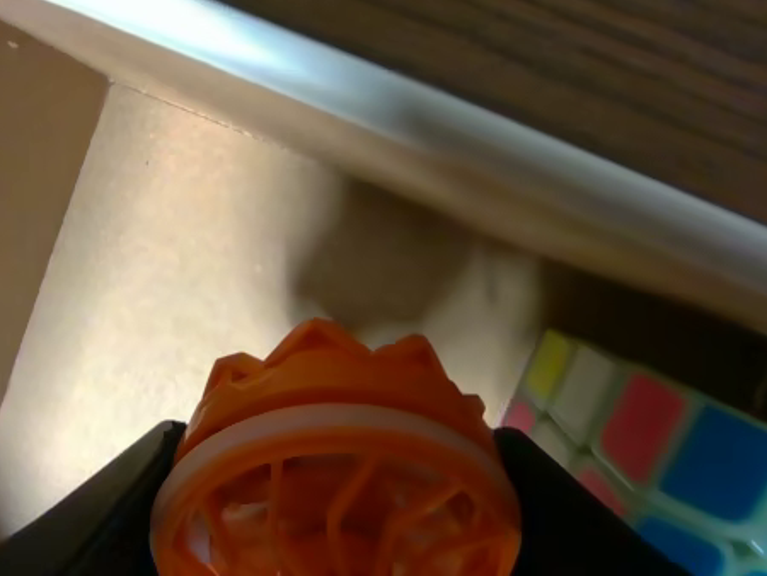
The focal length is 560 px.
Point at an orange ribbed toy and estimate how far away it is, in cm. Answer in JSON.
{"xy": [328, 408], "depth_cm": 7.3}
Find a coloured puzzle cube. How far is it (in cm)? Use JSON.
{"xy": [697, 464], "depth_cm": 8.2}
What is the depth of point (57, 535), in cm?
5.8
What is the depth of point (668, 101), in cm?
13.3
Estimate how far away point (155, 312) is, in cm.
14.2
